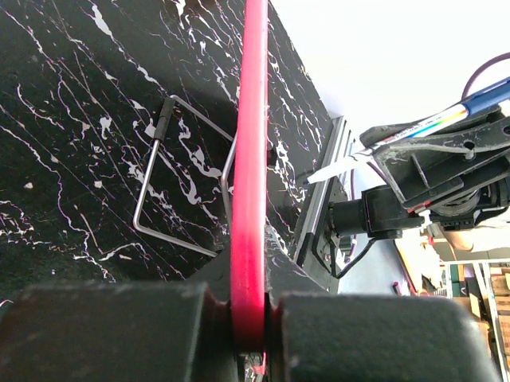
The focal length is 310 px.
Operator: Is the marker seen at x=496, y=93 to the gripper's left or to its right? Answer in a sentence.
Robot: Relative to the end effector, the marker seen at x=496, y=93 falls on the right.
Operator: Forward gap along the tool axis between gripper tips and the marker seen at x=496, y=93? Answer in a sentence.
Robot: The approach-axis offset between the TCP and the marker seen at x=496, y=93 is 11.1 centimeters.
